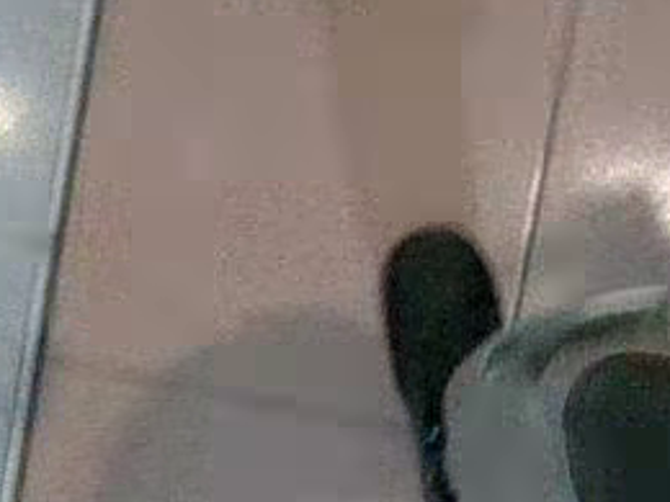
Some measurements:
Question: Depth of the surface at (78,408) from the viewer?
1: 17.9 cm
2: 9.4 cm
3: 64.9 cm
4: 34.1 cm
Answer: 3

Question: Quick one: depth of the surface at (436,14)?
1: 35.4 cm
2: 63.2 cm
Answer: 2

Question: What's the range from the camera to the surface at (81,400)?
1: 64.8 cm
2: 33.8 cm
3: 239.0 cm
4: 124.5 cm
Answer: 1

Question: Please tell me the depth of the surface at (416,410) as seen from the camera.
1: 97.2 cm
2: 64.0 cm
3: 147.7 cm
4: 42.1 cm
Answer: 2

Question: how far is the surface at (197,426) from the surface at (416,410) in real life
1: 6.9 cm
2: 13.5 cm
Answer: 2

